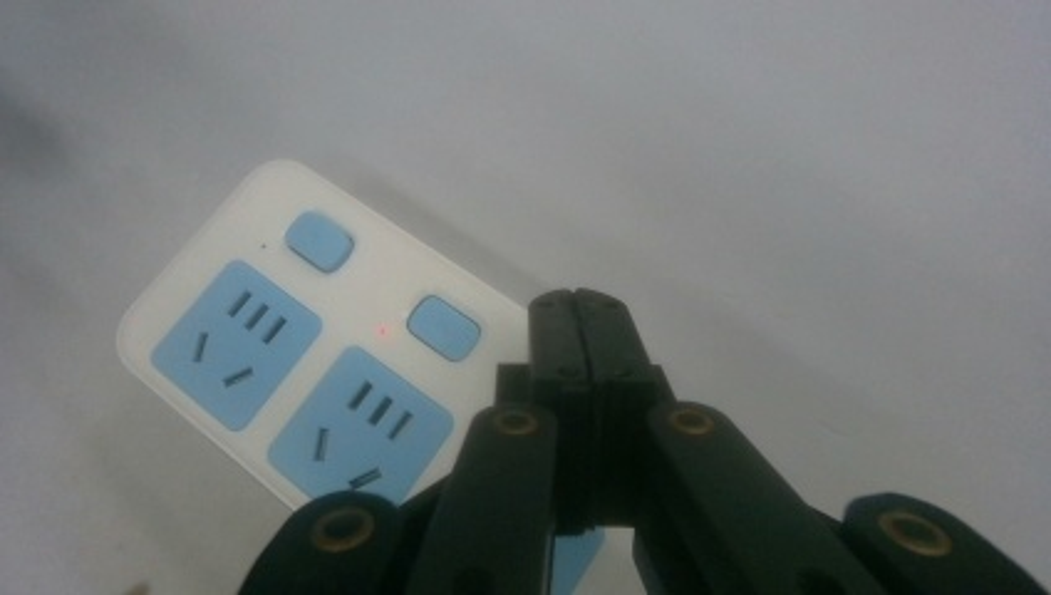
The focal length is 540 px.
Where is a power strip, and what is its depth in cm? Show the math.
Location: (311, 333)
Endpoints: (240, 462), (399, 228)
Size in the image = √((399 − 240)² + (462 − 228)²) = 283 px
Actual size ≈ 7.0 cm
Distance = focal length × actual size / size in the image = 540 × 7.0 / 283 = 13.4 cm
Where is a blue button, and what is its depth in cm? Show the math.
Location: (318, 241)
Endpoints: (305, 260), (333, 222)
Size in the image = √((333 − 305)² + (260 − 222)²) = 47 px
Actual size ≈ 1.2 cm
Distance = focal length × actual size / size in the image = 540 × 1.2 / 47 = 13.8 cm
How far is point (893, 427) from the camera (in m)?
0.151
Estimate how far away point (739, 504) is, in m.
0.057
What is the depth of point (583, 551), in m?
0.118
